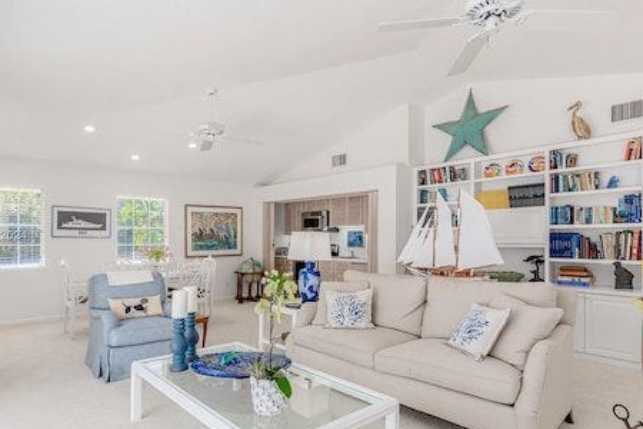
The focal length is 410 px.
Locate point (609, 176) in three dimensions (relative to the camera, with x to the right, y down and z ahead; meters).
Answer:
(3.13, -0.40, 4.68)

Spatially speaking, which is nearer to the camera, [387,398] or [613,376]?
[387,398]

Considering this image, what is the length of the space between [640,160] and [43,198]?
7324 mm

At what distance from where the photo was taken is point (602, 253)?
4.55 metres

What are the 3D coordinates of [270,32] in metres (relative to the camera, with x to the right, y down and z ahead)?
(-0.42, -1.48, 3.41)

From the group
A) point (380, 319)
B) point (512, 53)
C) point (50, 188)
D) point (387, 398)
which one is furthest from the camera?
point (50, 188)

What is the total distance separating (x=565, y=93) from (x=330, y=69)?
277 cm

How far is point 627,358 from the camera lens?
4065 mm

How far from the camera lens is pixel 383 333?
3.20 meters

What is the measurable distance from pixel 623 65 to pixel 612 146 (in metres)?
0.84

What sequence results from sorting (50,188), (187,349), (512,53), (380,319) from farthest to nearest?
(50,188)
(512,53)
(380,319)
(187,349)

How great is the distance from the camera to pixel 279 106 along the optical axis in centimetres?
536

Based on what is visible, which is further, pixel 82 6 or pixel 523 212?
pixel 523 212

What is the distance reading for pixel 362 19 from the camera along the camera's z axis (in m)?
3.56

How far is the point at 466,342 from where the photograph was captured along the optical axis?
263 centimetres

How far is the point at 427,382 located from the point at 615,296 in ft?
9.02

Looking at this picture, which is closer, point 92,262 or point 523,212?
point 523,212

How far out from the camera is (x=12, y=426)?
2.50 metres

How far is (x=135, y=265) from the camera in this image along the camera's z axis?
631 cm

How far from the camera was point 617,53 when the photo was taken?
4.08 metres

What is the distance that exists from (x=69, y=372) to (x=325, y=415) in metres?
2.81

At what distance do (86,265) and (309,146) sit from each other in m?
3.98

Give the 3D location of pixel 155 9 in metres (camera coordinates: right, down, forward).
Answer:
(-1.11, -1.36, 2.75)
